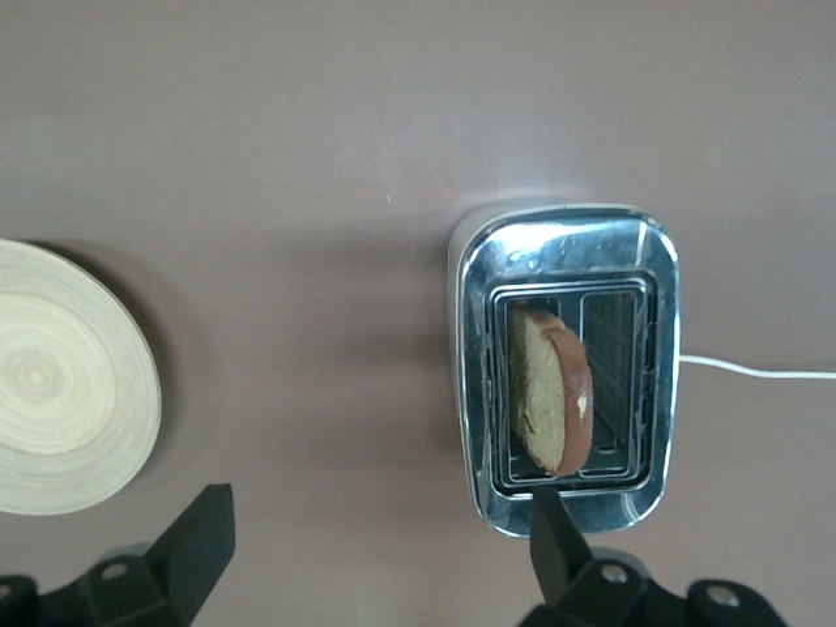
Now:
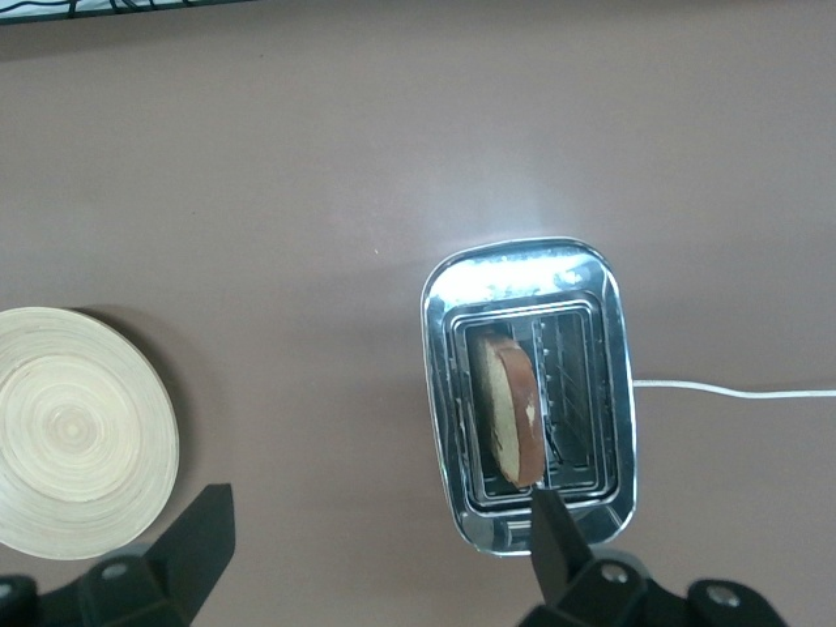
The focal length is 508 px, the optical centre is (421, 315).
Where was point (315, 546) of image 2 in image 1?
[306, 505]
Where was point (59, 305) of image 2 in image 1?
[15, 237]
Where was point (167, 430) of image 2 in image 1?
[147, 383]
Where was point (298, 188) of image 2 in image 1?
[302, 119]
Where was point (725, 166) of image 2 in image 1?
[775, 131]
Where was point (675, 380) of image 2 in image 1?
[691, 355]
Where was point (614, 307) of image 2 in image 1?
[671, 289]
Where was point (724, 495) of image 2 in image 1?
[721, 469]
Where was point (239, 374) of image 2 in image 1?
[228, 325]
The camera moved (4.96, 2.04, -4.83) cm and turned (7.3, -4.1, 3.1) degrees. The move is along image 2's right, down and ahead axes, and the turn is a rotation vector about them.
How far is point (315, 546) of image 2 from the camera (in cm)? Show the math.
Same point in image 1: (306, 505)
Lens distortion: small
Corrected for the turn = (306, 505) rotated by (-7.3, 4.1, -3.1) degrees = (351, 585)
Disparity in y = 585 - 546 = 39 px
Pixels from centre = 585 - 315 = 270 px
Depth = (focal length * move down - pixels from centre * move ahead) / disparity = (508 * 2.04 - 270 * (-4.83)) / 39 = (1036.32 - (-1304.1)) / 39 = 2340.42 / 39 = 60.0 cm
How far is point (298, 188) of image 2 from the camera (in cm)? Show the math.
Same point in image 1: (302, 119)
Lens distortion: small
Corrected for the turn = (302, 119) rotated by (-7.3, 4.1, -3.1) degrees = (335, 198)
Disparity in x = 335 - 298 = 37 px
Pixels from centre = 335 - 421 = -86 px
Depth = (focal length * move right - pixels from centre * move ahead) / disparity = (508 * 4.96 - (-86) * (-4.83)) / 37 = (2519.68 - 415.38) / 37 = 2104.3 / 37 = 56.9 cm
